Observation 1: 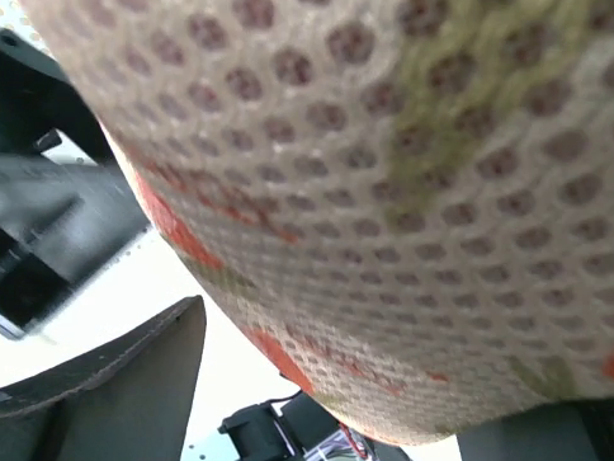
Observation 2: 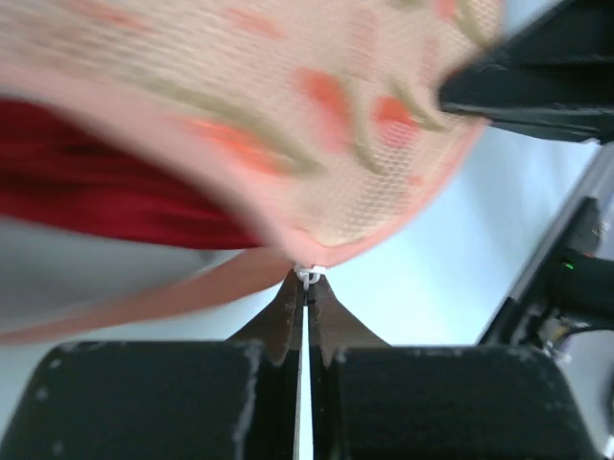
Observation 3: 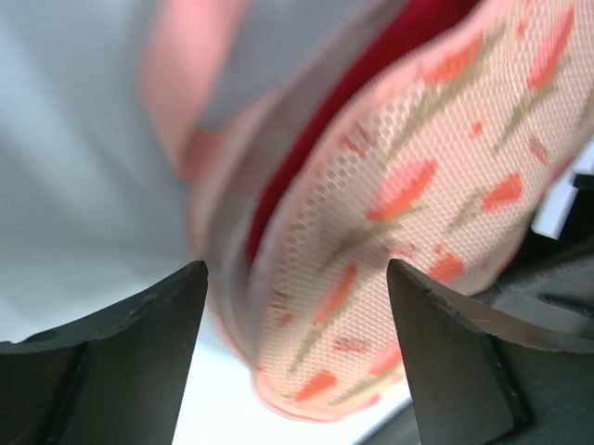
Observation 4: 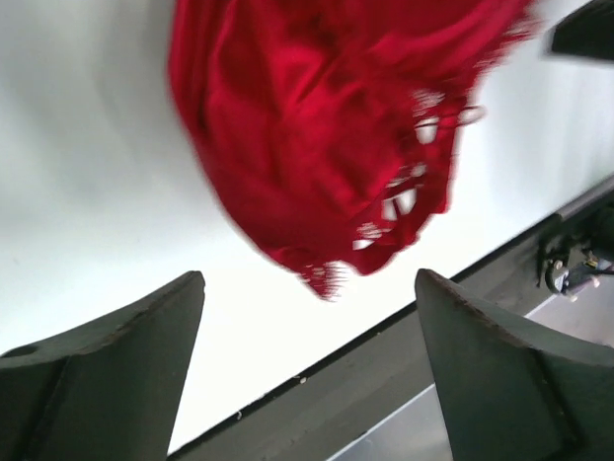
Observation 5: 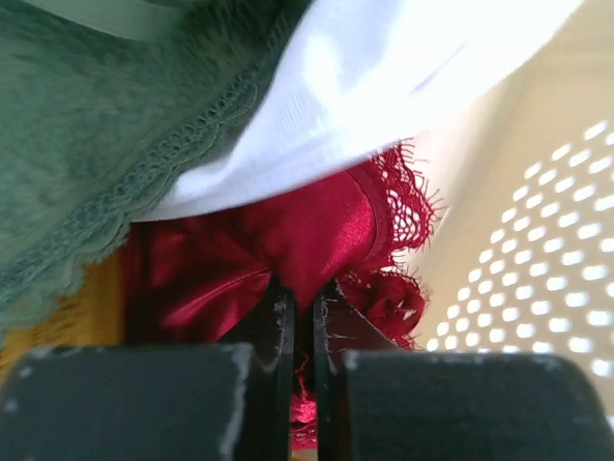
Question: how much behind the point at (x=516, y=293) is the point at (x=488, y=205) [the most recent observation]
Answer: 2.7 centimeters

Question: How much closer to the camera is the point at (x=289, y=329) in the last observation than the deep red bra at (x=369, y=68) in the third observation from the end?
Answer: 3.2 centimeters

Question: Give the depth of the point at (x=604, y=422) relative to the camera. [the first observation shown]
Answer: 6.0 centimeters

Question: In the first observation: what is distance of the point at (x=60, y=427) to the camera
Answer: 6.9 centimeters

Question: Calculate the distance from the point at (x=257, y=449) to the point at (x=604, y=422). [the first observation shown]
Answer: 54.4 centimeters

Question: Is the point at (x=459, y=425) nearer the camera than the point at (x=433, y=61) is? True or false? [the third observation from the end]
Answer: true

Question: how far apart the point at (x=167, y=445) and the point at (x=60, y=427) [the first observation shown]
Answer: 4.9 centimeters

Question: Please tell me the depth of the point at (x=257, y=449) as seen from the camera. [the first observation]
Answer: 54.8 centimeters

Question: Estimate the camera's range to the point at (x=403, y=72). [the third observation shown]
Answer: 11.3 centimeters

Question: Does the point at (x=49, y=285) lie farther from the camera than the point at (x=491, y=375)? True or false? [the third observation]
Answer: true

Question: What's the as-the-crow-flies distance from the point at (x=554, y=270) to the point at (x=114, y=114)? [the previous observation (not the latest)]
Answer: 43.3 centimeters

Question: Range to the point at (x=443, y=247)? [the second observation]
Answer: 25.0 centimeters

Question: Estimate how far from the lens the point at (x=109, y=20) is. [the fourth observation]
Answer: 15.0 centimeters

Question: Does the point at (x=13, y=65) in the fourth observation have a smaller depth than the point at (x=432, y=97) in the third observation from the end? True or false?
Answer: false

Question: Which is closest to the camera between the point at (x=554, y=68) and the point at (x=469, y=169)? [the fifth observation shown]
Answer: the point at (x=554, y=68)

